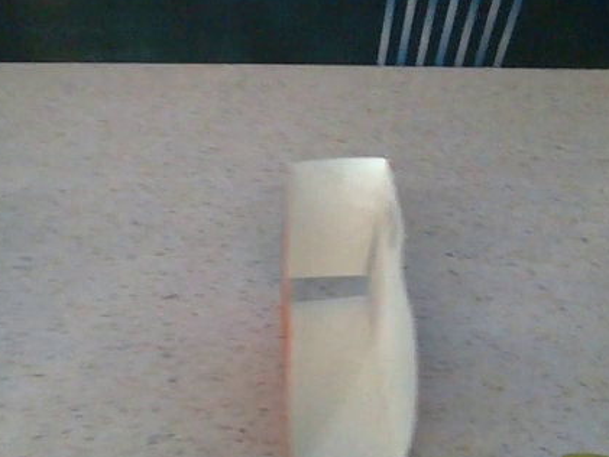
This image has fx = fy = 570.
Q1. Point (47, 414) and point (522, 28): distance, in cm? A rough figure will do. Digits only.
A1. 51

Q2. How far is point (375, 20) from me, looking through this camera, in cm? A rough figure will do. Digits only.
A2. 54

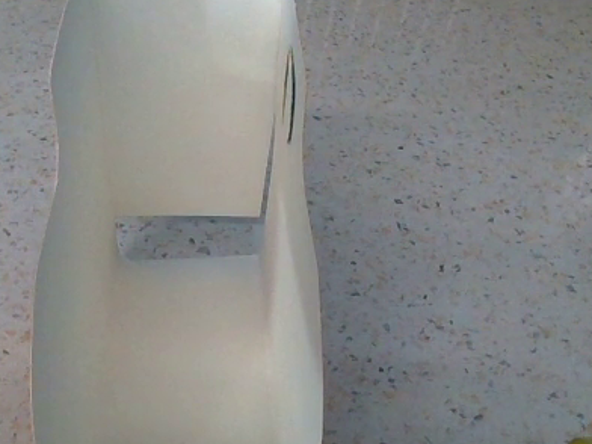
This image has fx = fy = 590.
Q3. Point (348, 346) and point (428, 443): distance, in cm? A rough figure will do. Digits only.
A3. 4

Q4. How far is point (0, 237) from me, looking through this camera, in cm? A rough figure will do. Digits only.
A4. 22

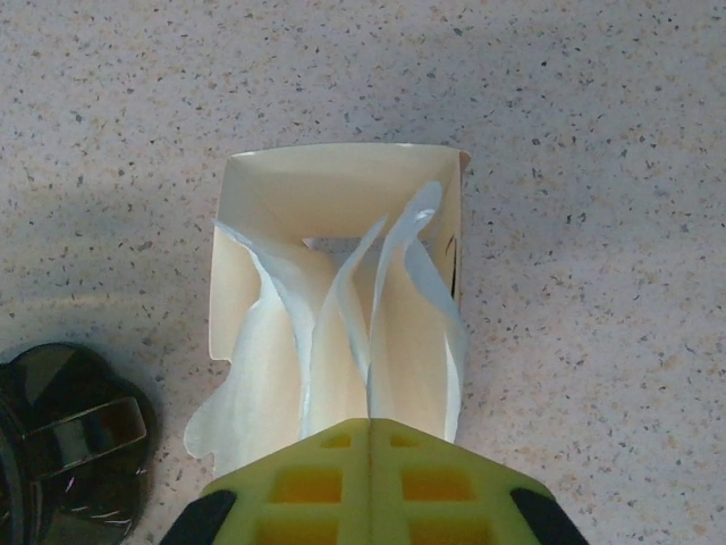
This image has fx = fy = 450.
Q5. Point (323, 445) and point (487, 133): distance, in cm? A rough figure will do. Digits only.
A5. 18

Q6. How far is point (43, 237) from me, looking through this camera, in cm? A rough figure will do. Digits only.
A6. 21

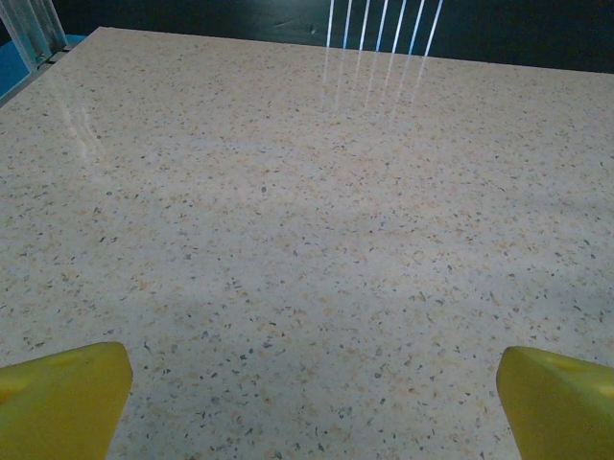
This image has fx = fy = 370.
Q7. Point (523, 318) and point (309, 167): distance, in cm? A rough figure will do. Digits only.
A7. 16

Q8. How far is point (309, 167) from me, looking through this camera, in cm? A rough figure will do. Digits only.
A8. 27

